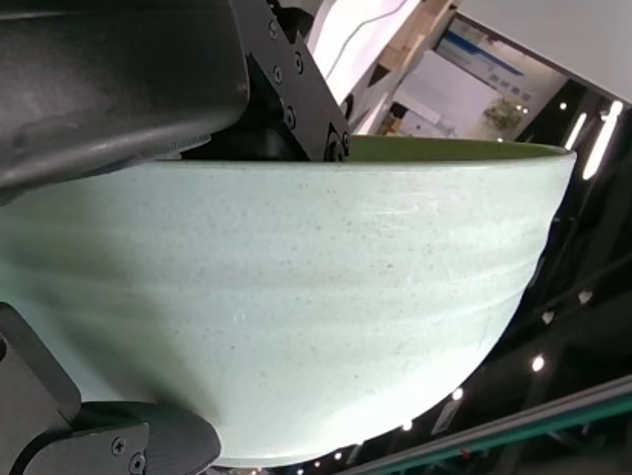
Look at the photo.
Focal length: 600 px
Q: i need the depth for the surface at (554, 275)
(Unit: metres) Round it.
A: It's 6.30 m away.
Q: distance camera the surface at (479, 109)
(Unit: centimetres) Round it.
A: Approximately 660 cm.
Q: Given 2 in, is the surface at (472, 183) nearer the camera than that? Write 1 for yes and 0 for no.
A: 0
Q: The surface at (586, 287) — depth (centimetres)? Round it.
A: I'd estimate 567 cm.
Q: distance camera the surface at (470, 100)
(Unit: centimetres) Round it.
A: It's roughly 660 cm from the lens.
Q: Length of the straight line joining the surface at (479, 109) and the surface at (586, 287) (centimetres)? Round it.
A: About 217 cm apart.
